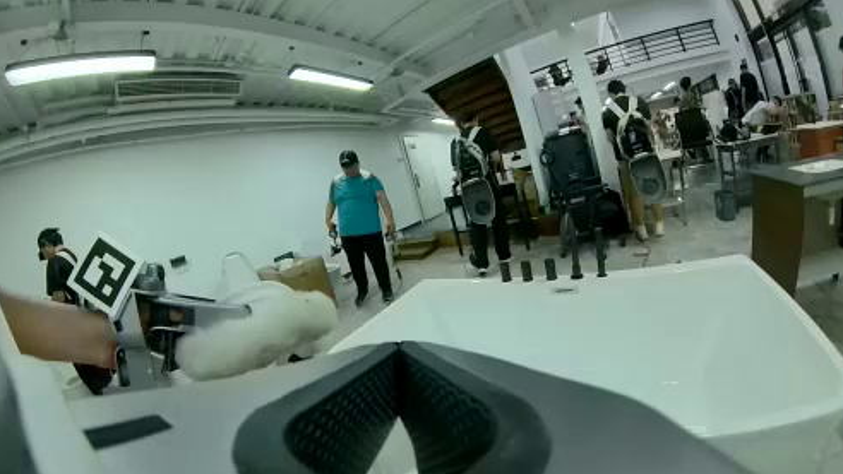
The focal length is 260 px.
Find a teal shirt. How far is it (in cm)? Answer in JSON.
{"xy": [353, 195], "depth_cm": 243.7}
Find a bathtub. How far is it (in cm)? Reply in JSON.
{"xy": [581, 332], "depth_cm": 83.1}
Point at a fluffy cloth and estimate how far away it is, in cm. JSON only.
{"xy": [288, 320], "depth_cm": 25.8}
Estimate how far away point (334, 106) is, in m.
3.83
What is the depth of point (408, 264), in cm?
367.5
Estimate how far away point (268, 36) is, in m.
1.69
